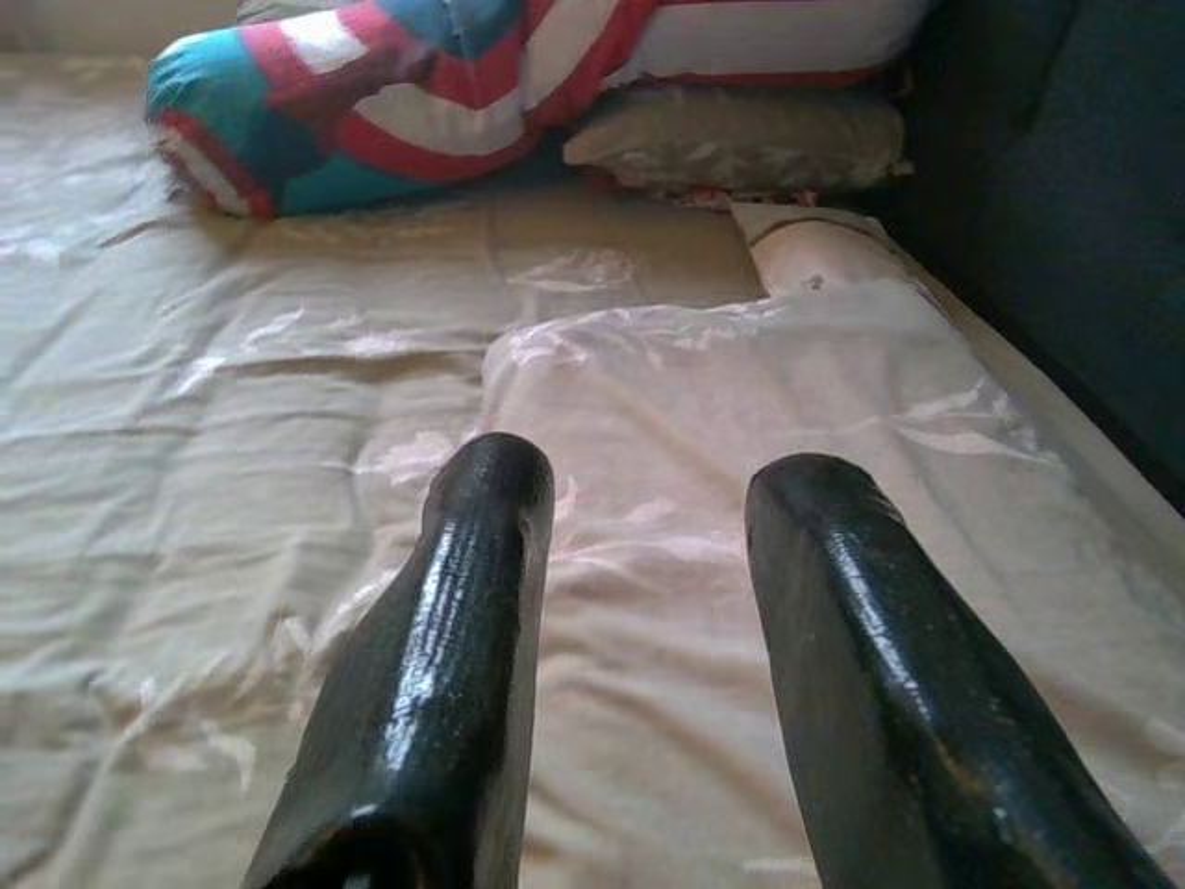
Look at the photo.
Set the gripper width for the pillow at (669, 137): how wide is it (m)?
Best guess: 0.116 metres.
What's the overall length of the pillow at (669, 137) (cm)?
39.2 centimetres.
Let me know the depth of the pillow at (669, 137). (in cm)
The camera is 82.0 centimetres from the pillow at (669, 137).
